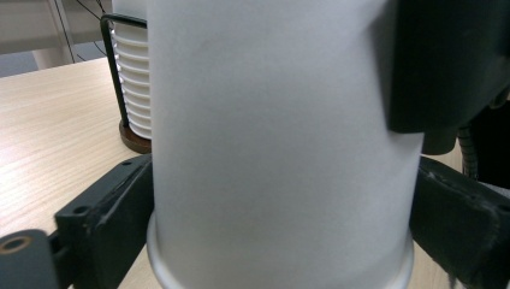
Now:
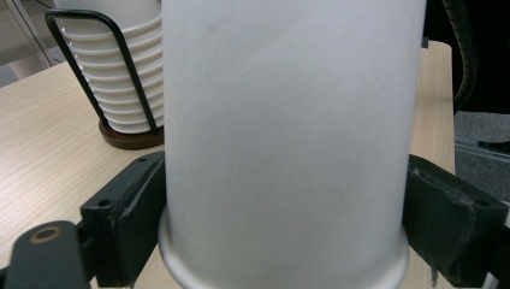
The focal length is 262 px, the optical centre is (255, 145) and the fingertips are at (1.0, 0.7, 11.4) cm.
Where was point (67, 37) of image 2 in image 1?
[115, 39]
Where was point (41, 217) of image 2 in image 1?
[47, 204]
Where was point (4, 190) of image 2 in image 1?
[5, 175]
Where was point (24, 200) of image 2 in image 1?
[31, 186]
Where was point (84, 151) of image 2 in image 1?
[100, 147]
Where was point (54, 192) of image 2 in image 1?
[64, 182]
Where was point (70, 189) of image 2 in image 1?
[81, 182]
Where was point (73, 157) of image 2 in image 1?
[88, 151]
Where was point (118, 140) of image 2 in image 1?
[136, 143]
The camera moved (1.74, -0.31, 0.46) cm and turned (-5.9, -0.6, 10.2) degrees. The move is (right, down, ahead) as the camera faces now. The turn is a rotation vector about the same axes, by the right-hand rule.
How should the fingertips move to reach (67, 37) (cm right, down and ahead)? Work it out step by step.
In image 1: (115, 39)
Lens distortion: small
Corrected for the turn = (115, 39) rotated by (5.9, 0.6, -10.2) degrees = (93, 35)
Disparity in x = 93 − 67 = 26 px
Pixels from centre = 93 − 255 = -162 px
Depth = (focal length × move right − pixels from centre × move ahead) / disparity = (262 × 1.74 − (-162) × 0.46) / 26 = (455.88 − (-74.52)) / 26 = 530.4 / 26 = 20.4 cm
Right of the camera ≈ -14.8 cm
Down from the camera ≈ -8.4 cm
Offset = (right, down, depth) − fingertips = (-14.8, -8.4, 20.4) − (1.0, 0.7, 11.4) = (-15.8, -9.1, 9.0) cm
Between the fingers? no
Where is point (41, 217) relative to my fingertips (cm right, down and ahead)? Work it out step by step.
In image 1: (47, 204)
Lens distortion: small
Corrected for the turn = (47, 204) rotated by (5.9, 0.6, -10.2) degrees = (67, 210)
Disparity in x = 67 − 41 = 26 px
Pixels from centre = 67 − 255 = -188 px
Depth = (focal length × move right − pixels from centre × move ahead) / disparity = (262 × 1.74 − (-188) × 0.46) / 26 = (455.88 − (-86.48)) / 26 = 542.36 / 26 = 20.9 cm
Right of the camera ≈ -17.3 cm
Down from the camera ≈ 5.8 cm
Offset = (right, down, depth) − fingertips = (-17.3, 5.8, 20.9) − (1.0, 0.7, 11.4) = (-18.3, 5.1, 9.5) cm
Between the fingers? no
